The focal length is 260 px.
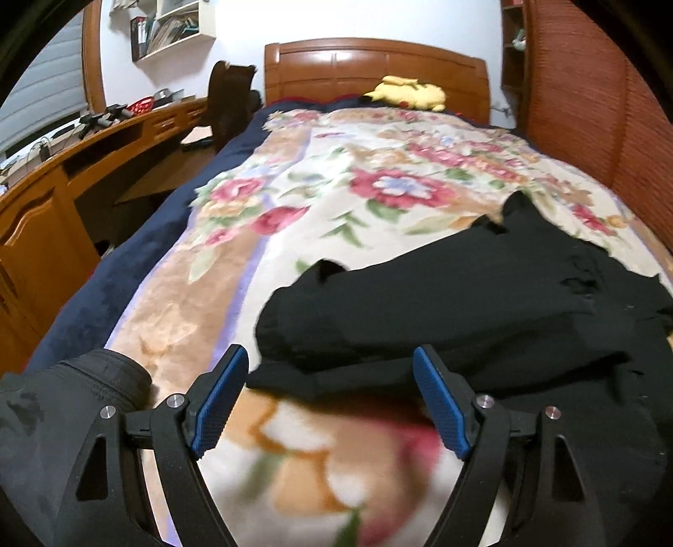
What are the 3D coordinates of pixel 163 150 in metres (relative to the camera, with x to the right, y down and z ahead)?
(-0.856, -0.686, 1.019)

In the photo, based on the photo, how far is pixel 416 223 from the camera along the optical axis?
0.328 metres

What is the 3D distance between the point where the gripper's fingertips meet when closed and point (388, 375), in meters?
0.036

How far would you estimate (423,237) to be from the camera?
304mm

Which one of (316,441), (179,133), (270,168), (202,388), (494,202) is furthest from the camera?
(179,133)

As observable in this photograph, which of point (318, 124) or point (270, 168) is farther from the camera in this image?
point (318, 124)

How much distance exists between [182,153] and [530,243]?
1.385 metres

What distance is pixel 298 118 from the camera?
1024 mm

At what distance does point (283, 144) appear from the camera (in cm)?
71.9

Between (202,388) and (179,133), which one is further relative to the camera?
(179,133)

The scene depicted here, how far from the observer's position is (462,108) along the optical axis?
1.188 metres

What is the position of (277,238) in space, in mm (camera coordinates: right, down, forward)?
(-63, -53, 311)

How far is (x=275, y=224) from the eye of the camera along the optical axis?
33.9 centimetres

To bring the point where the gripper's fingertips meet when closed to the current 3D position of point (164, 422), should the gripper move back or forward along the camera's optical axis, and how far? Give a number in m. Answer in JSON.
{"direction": "back", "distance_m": 0.073}

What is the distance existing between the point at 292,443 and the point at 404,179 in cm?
45.9

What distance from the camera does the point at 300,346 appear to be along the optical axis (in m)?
0.155

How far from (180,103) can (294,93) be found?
663 millimetres

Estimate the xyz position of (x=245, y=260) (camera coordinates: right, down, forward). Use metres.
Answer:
(-0.095, -0.025, 0.284)

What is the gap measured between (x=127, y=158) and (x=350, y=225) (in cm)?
105.8

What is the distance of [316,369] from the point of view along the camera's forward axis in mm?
159

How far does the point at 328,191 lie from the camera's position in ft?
1.310

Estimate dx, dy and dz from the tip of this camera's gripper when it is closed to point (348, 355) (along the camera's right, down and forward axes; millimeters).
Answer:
(11, 7, 14)

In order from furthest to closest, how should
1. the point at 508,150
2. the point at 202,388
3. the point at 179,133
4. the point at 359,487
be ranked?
the point at 179,133 → the point at 508,150 → the point at 359,487 → the point at 202,388

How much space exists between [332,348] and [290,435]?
0.068 meters

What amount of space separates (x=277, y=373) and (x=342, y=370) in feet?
0.160

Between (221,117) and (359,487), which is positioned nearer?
(359,487)

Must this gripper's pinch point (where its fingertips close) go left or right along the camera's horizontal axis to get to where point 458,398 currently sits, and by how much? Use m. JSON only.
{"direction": "right", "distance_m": 0.041}
